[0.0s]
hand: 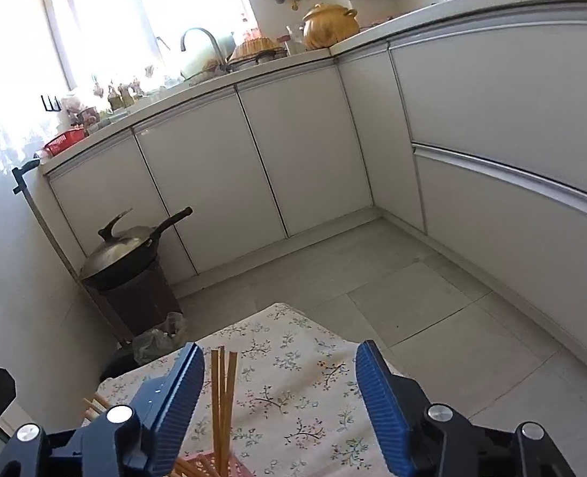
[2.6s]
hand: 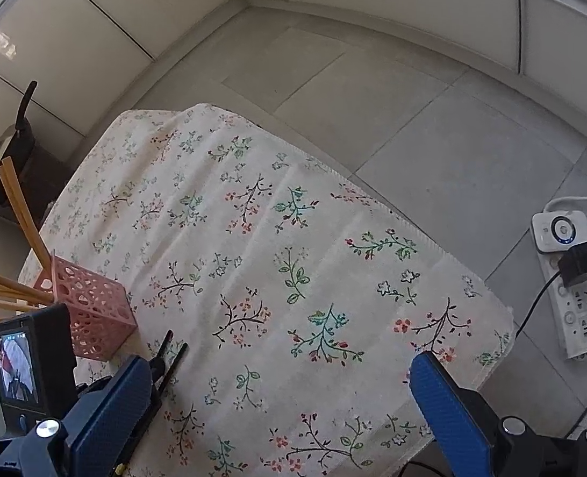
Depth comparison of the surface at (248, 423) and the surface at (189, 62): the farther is the surface at (189, 62).
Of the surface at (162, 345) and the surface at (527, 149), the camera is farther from the surface at (527, 149).
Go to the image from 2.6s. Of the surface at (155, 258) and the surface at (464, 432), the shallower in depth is the surface at (464, 432).
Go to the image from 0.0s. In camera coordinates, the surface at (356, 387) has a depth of 0.44 meters.
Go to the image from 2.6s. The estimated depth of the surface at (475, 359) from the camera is 0.18 meters.
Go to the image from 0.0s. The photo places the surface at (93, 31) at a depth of 1.36 meters.
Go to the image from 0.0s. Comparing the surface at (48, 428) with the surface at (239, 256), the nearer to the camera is the surface at (48, 428).
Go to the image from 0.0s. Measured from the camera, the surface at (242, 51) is 1.26 meters away.
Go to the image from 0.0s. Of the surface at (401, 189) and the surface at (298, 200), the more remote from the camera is the surface at (298, 200).
